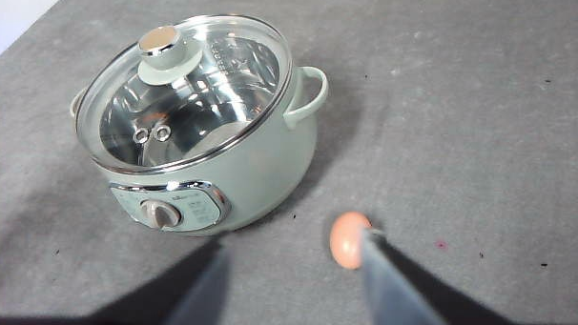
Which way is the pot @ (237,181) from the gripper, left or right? left
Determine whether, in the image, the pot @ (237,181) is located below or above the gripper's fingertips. Above
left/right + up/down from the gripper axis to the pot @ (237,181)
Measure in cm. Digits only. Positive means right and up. -6.2, -9.9
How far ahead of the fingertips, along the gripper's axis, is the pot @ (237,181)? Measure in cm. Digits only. 26.0
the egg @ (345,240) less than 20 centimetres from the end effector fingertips Nope
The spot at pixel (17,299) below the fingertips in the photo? Yep
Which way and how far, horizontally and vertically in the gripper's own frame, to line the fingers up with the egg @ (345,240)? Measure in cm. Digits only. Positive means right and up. 4.1, -15.1
